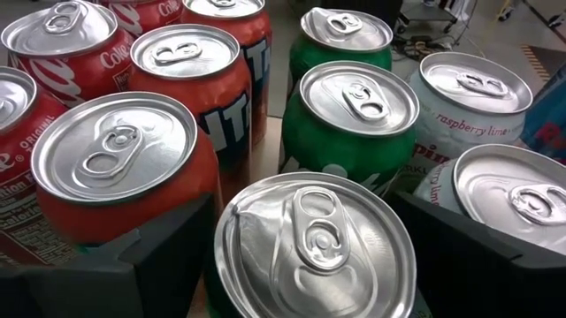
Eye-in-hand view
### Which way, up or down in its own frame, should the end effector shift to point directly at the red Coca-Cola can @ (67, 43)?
It's up in the gripper's frame.

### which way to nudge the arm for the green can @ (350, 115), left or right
Looks like right.

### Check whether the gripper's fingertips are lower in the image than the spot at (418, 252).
No.

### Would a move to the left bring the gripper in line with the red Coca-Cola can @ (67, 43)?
Yes

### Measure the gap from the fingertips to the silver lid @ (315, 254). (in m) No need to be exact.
0.04 meters.

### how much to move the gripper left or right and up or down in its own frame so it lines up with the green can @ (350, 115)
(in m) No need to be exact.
The alignment correction needed for the green can @ (350, 115) in the end effector's frame is 0.02 meters right and 0.03 meters up.

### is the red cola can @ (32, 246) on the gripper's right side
No

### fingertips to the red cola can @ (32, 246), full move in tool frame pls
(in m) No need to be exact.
Shift 0.12 meters left, 0.03 meters down and 0.01 meters forward.

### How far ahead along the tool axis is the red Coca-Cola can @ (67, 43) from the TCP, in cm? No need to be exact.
Something like 5 centimeters.

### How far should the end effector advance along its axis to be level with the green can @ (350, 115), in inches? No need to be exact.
Roughly 1 inch ahead of the tips.

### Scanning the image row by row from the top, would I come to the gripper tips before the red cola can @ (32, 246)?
Yes.

